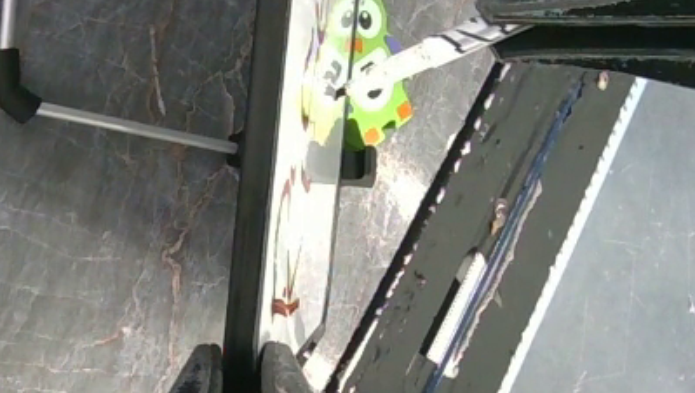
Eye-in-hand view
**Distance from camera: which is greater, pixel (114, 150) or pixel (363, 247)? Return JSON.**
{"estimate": "pixel (363, 247)"}

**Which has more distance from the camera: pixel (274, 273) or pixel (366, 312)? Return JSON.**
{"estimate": "pixel (366, 312)"}

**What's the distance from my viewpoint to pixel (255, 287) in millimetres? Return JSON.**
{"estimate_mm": 124}

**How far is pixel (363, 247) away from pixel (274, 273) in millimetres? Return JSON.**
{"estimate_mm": 241}

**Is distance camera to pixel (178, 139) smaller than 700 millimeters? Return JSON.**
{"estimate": true}

